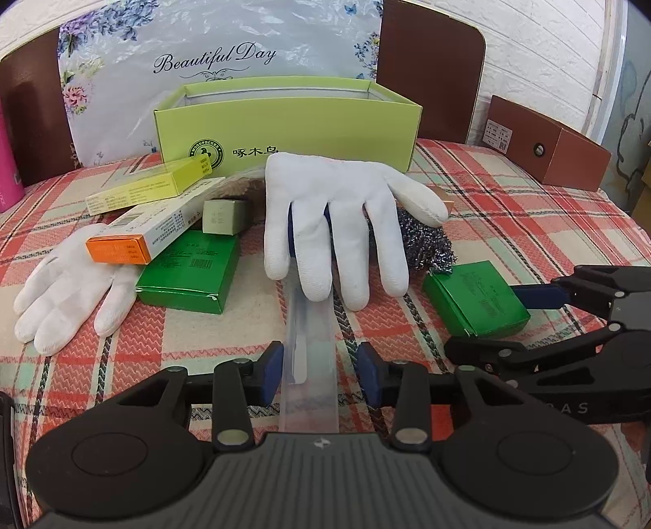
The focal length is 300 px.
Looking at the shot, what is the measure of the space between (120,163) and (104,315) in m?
0.301

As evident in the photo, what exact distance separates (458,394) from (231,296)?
15.5cm

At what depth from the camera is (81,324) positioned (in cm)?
16.0

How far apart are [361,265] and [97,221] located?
263 mm

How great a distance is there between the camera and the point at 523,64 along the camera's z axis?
0.413 meters

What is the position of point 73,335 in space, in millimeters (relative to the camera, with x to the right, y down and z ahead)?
(-170, 42, 152)

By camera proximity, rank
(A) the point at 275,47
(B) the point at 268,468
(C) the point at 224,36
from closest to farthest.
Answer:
(B) the point at 268,468 < (C) the point at 224,36 < (A) the point at 275,47

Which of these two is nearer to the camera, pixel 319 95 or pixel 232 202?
pixel 232 202

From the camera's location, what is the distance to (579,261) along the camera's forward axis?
269 mm

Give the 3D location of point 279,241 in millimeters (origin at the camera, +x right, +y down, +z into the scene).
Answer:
(-24, -20, 173)

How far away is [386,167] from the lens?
0.206m

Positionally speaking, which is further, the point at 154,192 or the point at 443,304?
the point at 154,192

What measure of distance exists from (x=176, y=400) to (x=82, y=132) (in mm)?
479

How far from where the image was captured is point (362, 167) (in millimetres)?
201

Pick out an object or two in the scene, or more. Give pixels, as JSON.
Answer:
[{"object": "clear plastic sleeve", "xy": [310, 345]}]

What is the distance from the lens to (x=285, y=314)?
7.33 inches

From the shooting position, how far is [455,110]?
0.452m

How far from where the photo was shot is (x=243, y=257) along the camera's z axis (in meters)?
0.222
